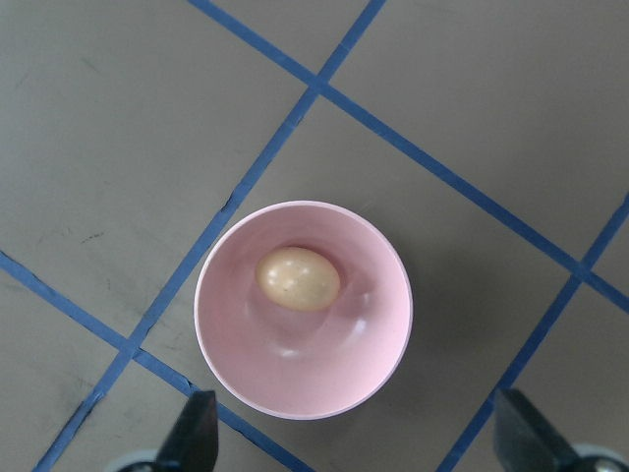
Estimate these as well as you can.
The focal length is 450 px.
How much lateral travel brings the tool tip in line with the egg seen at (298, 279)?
2.5 cm to the left
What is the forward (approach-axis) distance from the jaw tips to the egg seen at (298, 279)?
15.2 cm
